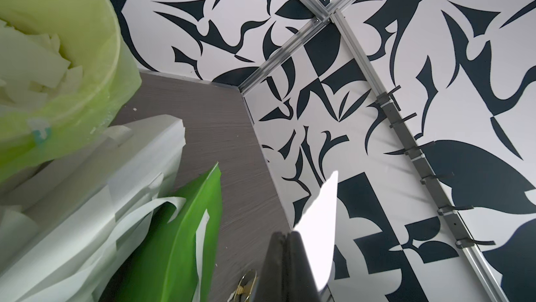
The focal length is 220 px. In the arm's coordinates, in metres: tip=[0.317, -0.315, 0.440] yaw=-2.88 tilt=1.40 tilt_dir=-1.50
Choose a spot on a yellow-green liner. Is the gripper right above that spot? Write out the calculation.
Yellow-green liner: pixel (93, 19)
Where the gripper would land: (282, 245)
Offset right in the picture ≈ -0.153 m
Offset up in the picture ≈ 0.201 m
Picture right, in the arm's axes = (cos(yaw), sin(yaw)) = (cos(-2.88), sin(-2.88)) = (-0.966, -0.259)
Picture up, in the arm's axes = (-sin(yaw), cos(yaw)) = (0.259, -0.966)
Move = offset right × picture right + offset up × picture up = -0.153 × (-0.966, -0.259) + 0.201 × (0.259, -0.966) = (0.200, -0.155) m
Target = tip + move = (0.317, -0.315) + (0.200, -0.155) = (0.517, -0.470) m
Length of the move = √(0.200² + (-0.155)²) = 0.253 m
Lined up (within 0.02 m)? 0.253 ≥ 0.02, so no
